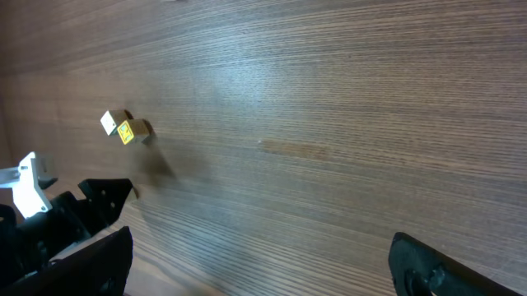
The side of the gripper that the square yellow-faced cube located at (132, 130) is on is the left.
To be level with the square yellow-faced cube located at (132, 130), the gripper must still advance 300 mm.
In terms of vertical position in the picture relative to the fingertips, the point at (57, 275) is further down.
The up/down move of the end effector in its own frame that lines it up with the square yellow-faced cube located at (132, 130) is 71 mm down.
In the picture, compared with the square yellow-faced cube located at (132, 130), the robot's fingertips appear lower.
